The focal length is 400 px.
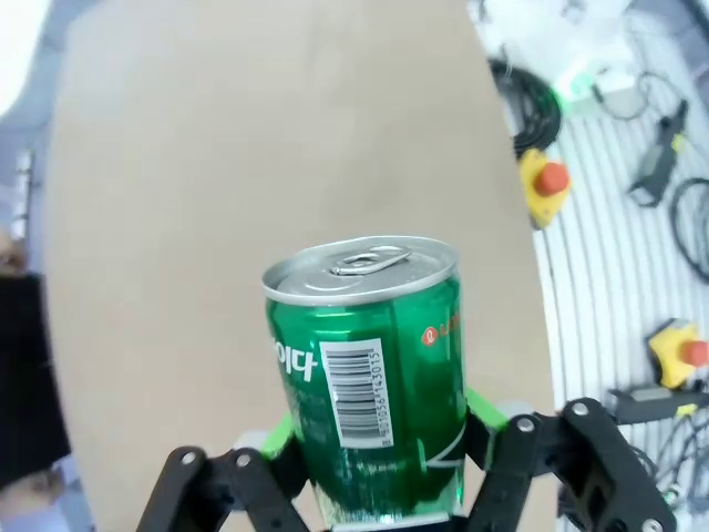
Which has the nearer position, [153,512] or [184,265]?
[153,512]

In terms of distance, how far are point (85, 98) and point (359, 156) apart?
0.426 metres

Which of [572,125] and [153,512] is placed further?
[572,125]

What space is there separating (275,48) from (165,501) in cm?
48.7

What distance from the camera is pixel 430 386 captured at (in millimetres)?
98

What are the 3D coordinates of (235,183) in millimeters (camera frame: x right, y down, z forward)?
(-133, -98, 423)

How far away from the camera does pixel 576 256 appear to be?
1.690 feet

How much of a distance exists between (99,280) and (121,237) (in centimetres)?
6.3

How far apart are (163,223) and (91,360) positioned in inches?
7.96

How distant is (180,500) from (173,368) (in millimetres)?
370

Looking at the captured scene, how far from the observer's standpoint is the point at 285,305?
98mm

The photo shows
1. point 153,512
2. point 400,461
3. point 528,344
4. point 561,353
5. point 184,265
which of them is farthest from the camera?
point 561,353

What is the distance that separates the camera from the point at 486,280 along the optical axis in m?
0.394

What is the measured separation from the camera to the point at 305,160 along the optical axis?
1.373 ft

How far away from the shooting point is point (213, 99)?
1.427 ft

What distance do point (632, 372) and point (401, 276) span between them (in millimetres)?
590

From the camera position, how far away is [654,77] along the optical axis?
510 millimetres

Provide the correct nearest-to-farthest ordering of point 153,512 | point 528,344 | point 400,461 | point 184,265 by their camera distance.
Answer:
point 153,512 → point 400,461 → point 528,344 → point 184,265

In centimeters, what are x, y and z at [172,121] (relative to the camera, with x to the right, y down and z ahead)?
(-22.7, -18.7, 43.8)

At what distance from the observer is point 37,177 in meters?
1.302

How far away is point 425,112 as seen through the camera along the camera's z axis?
1.354ft

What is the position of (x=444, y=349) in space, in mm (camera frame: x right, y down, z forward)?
(22, 19, 98)

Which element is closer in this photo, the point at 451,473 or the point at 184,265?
the point at 451,473
